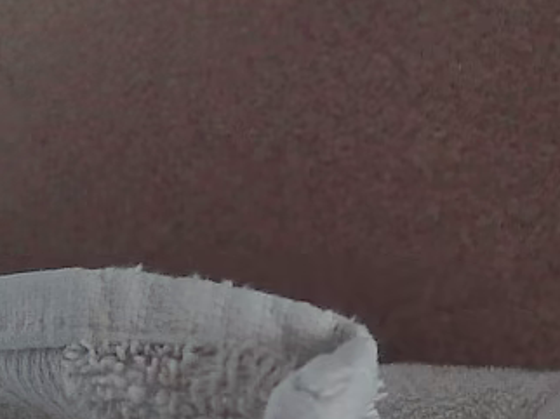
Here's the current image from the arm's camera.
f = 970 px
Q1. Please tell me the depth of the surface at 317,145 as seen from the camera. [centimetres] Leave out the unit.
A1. 26.2

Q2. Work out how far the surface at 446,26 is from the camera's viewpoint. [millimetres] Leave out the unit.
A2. 243

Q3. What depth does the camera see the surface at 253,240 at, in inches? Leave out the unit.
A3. 10.7

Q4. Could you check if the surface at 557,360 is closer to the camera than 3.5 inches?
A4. no

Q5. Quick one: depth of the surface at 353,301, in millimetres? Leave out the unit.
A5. 248

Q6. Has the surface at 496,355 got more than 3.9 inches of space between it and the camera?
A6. yes

